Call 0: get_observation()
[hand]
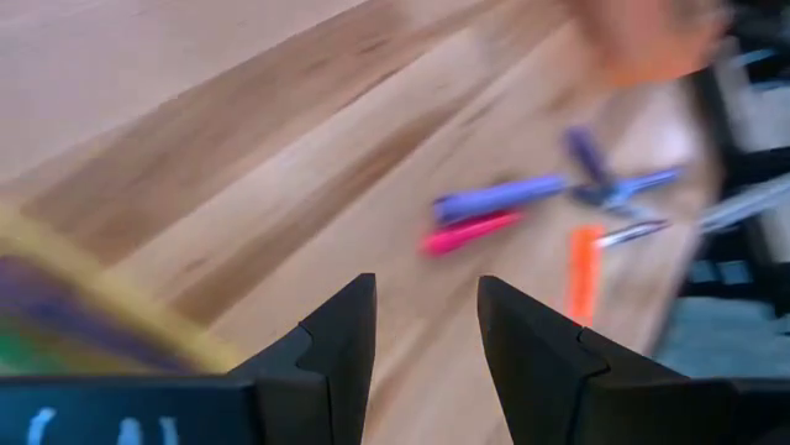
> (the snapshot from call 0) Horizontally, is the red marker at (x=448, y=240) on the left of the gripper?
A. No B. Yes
A
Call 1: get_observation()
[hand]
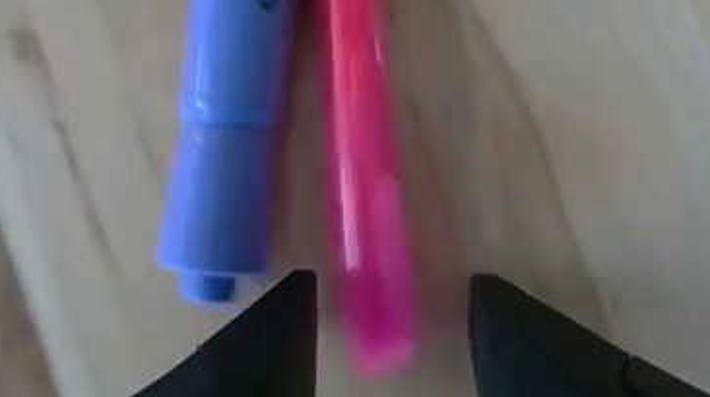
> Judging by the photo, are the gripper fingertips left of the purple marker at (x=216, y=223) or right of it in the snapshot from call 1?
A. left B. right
B
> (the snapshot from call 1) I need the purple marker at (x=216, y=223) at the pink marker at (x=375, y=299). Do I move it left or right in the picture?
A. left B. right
B
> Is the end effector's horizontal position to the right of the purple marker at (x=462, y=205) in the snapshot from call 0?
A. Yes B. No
B
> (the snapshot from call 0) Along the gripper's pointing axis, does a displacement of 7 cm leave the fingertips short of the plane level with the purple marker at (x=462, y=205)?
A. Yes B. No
A
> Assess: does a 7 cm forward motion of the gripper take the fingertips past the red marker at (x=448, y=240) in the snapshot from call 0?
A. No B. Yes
A
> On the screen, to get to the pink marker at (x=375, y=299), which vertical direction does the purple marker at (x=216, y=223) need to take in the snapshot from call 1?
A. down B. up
A
